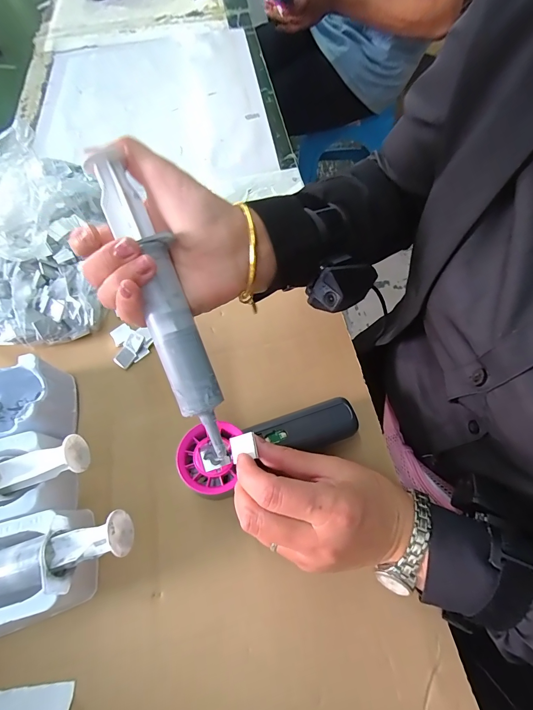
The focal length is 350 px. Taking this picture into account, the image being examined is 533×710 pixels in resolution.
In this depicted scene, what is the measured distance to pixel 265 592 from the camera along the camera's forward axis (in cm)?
28.1

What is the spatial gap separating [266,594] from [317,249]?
0.28 meters

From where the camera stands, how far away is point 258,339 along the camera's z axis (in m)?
0.38

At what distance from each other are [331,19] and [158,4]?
394 millimetres

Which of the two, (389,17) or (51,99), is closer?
(51,99)

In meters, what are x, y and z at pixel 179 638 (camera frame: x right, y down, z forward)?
(-0.068, 0.222, 0.265)

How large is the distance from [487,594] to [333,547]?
112mm

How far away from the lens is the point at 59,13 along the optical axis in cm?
78.8

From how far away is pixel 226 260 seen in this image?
237 mm

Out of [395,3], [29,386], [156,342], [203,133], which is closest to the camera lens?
[156,342]

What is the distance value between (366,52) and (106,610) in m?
1.17

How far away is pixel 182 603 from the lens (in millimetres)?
276

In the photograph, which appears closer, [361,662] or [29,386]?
[361,662]

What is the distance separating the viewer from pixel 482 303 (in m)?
0.21

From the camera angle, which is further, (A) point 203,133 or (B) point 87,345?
(A) point 203,133

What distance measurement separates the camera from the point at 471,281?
210mm

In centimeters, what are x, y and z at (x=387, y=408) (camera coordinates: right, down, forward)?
(15.2, 6.7, 43.6)

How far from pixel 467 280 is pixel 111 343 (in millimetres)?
342

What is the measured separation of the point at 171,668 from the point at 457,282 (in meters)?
0.34

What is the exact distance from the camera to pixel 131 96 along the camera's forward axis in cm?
62.0

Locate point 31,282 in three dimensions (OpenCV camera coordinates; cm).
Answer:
(-25.7, -7.9, 38.1)

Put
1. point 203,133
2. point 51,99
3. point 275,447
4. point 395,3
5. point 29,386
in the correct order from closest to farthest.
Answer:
point 275,447 → point 29,386 → point 203,133 → point 51,99 → point 395,3

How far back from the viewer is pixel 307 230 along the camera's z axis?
27.2 cm
